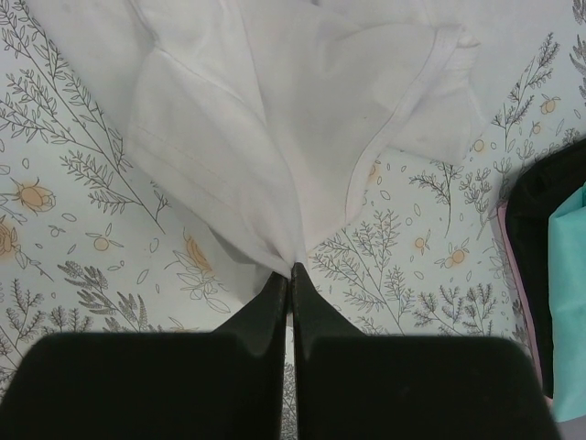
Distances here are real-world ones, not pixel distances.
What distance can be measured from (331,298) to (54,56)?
0.809ft

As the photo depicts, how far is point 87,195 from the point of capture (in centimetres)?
22.9

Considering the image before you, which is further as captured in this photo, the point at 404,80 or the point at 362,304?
the point at 362,304

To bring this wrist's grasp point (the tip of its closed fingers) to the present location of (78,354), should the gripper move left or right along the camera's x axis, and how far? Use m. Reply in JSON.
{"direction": "left", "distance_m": 0.018}

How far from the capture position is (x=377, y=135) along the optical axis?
0.24 metres

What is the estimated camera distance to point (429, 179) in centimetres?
28.2

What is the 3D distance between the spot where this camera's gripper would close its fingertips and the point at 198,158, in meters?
0.07

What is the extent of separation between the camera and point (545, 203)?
273 mm

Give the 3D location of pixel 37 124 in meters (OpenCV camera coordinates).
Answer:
(-0.153, -0.059, 0.212)

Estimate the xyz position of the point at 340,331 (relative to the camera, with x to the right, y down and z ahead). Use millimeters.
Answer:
(10, 24, 79)

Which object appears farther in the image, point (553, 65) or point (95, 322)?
point (553, 65)

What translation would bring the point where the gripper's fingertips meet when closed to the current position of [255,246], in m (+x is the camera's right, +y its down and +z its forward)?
(-0.014, -0.010, 0.003)

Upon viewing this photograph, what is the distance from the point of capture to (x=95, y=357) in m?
0.03

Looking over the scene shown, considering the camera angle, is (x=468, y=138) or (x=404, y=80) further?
(x=468, y=138)

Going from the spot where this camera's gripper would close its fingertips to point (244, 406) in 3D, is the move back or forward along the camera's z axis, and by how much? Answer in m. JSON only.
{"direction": "back", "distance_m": 0.103}

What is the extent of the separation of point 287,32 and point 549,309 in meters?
0.29

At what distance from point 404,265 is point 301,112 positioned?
15.2 cm

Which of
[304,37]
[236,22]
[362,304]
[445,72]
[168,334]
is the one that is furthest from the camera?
[362,304]

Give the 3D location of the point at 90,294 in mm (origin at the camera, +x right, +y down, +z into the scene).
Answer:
(-141, 49, 248)

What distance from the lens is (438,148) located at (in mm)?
271

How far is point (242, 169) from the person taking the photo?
0.16m

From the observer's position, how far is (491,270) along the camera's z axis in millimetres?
322

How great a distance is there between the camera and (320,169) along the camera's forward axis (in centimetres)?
24.6

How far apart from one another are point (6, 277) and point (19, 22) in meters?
0.15

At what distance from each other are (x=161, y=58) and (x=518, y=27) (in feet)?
0.84

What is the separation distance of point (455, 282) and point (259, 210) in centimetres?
23.4

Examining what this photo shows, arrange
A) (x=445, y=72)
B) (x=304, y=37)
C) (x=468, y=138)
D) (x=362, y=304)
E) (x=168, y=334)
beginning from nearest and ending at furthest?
(x=168, y=334) → (x=304, y=37) → (x=445, y=72) → (x=468, y=138) → (x=362, y=304)
